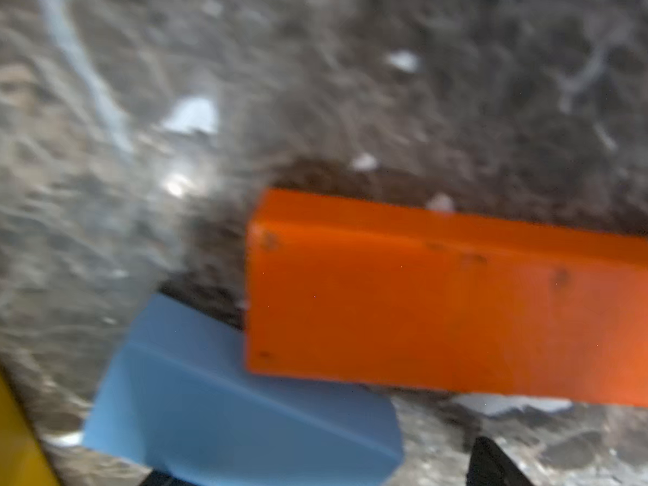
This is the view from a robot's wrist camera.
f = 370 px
the orange block located at (409, 297) fingertip range	2.3 in.
measured fingertip distance to the light blue block located at (289, 444)	1.2 in.
